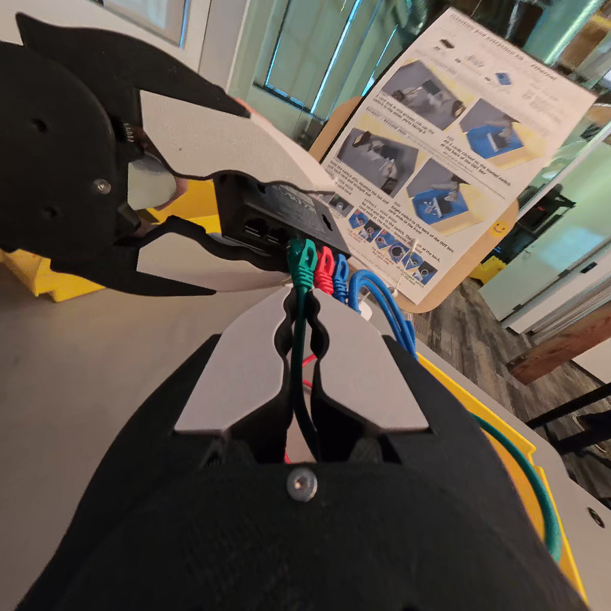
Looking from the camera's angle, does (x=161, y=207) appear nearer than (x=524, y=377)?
Yes

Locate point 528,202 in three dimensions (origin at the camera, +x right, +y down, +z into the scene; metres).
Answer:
(2.668, -1.230, 3.072)

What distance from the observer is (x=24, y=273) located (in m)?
0.256

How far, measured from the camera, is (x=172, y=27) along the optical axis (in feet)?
7.851

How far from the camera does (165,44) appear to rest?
2.389 m

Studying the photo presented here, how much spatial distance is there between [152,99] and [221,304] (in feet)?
1.119

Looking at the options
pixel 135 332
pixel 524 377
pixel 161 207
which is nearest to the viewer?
pixel 161 207

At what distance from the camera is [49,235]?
0.108m

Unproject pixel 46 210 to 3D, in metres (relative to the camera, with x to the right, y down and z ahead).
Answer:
(-0.105, -0.039, 0.105)

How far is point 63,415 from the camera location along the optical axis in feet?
0.768

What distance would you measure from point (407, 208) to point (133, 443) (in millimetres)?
458

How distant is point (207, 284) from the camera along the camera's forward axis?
0.142 meters

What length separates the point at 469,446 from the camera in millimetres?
60

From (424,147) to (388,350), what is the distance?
1.455 ft

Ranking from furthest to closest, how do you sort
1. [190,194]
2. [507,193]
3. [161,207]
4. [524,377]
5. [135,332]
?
[524,377], [190,194], [507,193], [135,332], [161,207]

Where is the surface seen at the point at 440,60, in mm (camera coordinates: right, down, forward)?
(218, -394, 413)

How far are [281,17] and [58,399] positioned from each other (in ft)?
15.502

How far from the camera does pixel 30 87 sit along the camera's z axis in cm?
8.5

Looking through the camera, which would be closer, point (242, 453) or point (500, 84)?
point (242, 453)

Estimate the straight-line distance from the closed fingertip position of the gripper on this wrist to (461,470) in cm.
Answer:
10.5

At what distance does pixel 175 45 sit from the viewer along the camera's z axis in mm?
2468

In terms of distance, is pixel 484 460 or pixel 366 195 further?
pixel 366 195

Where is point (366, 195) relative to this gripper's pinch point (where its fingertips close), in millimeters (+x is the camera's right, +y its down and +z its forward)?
(104, -180, 290)

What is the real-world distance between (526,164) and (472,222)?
107 millimetres

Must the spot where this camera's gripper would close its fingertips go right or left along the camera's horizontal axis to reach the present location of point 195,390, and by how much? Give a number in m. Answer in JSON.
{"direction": "left", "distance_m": 0.030}

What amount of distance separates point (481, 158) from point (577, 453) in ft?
9.480

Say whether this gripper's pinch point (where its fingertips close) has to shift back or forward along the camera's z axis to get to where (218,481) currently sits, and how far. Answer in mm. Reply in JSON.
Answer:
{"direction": "back", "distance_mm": 95}
